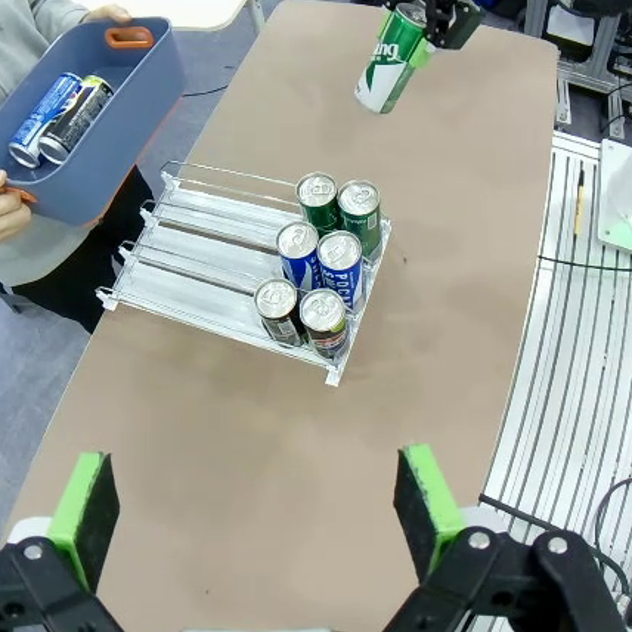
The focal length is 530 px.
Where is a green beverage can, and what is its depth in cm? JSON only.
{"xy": [359, 200], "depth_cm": 62.7}
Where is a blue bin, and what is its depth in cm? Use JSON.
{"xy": [73, 192], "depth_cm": 55.0}
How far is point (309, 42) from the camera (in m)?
0.971
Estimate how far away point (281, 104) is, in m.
0.909
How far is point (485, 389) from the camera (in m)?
0.639
